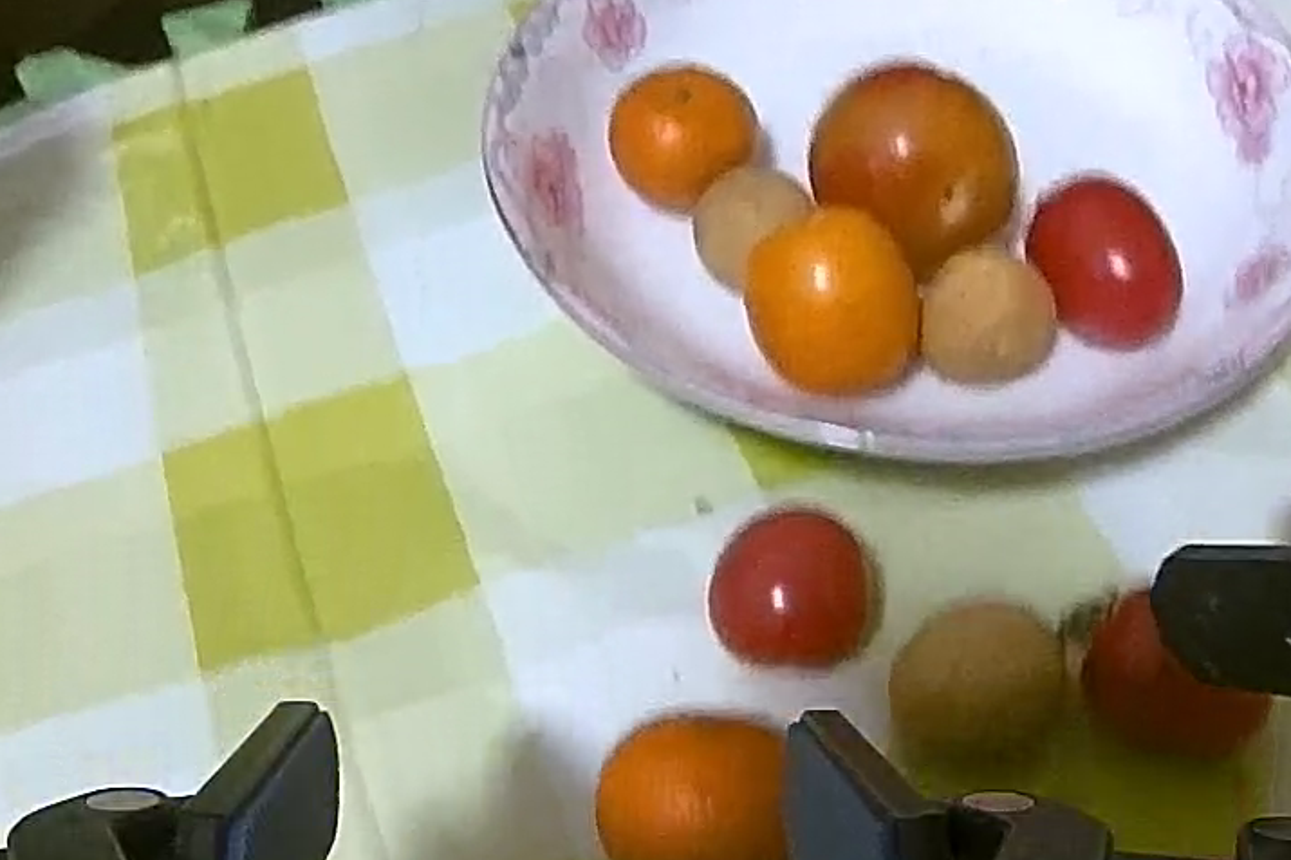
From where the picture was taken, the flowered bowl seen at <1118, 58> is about 0.304 m away.
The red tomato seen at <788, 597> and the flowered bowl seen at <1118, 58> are 0.174 m apart.
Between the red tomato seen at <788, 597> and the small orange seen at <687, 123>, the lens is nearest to the red tomato.
